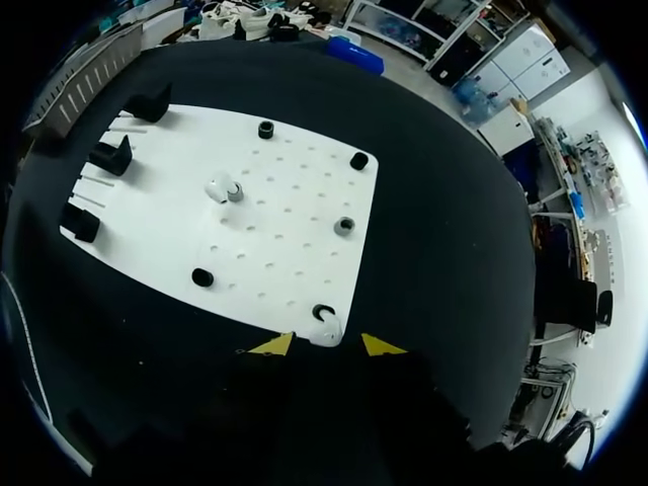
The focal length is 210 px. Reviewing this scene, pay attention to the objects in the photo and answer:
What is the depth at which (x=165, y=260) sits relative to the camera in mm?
116

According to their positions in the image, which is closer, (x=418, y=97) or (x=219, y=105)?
(x=219, y=105)

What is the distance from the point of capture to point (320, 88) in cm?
18.8

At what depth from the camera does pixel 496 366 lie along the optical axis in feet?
0.644

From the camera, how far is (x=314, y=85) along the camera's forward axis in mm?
188

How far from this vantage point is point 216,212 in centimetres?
13.1

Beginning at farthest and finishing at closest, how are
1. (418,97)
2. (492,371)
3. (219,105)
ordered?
(418,97), (492,371), (219,105)

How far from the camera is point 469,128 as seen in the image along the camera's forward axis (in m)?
1.672

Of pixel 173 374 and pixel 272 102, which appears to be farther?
pixel 272 102

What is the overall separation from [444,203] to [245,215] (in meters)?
0.197

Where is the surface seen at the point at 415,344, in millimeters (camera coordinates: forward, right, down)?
(164, 76, 79)

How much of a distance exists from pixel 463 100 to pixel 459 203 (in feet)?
9.308

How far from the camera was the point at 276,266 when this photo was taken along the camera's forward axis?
0.450 ft

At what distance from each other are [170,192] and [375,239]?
0.165m

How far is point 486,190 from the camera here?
242mm

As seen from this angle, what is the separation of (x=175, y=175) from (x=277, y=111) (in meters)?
0.111

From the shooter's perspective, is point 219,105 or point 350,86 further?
point 350,86

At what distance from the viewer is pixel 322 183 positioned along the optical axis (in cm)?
15.7

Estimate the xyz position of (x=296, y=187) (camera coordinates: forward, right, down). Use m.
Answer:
(0.150, -0.024, -0.049)

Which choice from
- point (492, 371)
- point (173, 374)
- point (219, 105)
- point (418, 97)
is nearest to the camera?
point (173, 374)

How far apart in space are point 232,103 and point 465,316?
323 mm

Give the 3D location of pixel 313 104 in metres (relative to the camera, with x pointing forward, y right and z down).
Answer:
(0.180, -0.015, -0.154)

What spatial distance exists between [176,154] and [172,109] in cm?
6.6
